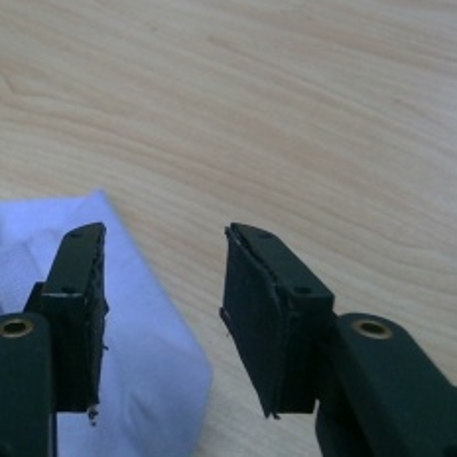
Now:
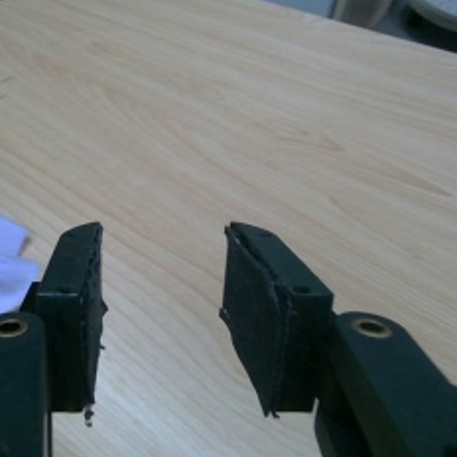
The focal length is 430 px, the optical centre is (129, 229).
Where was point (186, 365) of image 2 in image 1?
out of view
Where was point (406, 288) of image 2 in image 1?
[140, 49]
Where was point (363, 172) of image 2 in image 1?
out of view
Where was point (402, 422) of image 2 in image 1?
on the gripper
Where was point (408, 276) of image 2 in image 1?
[144, 42]
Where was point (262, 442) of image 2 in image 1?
out of view
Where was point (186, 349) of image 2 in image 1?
out of view
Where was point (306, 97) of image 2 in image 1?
out of view
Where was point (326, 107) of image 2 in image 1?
out of view
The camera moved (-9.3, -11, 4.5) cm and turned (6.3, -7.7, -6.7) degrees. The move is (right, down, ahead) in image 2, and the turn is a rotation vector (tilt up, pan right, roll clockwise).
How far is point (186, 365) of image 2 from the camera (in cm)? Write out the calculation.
Same point in image 1: out of view, so can't triangulate
Depth ~ 20.5 cm
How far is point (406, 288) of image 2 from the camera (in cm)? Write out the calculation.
Same point in image 1: (140, 49)
Lens distortion: small
Without the rotation = (140, 49) rotated by (-6.3, 7.7, 6.7) degrees = (215, 106)
Disparity in x = 215 - 406 = -191 px
Pixels from centre = 215 - 129 = 86 px
Depth = (focal length * move right - pixels from centre * move ahead) / disparity = (430 * (-9.3) - 86 * 4.5) / (-191) = (-3999 - 387) / (-191) = -4386 / (-191) = 23.0 cm
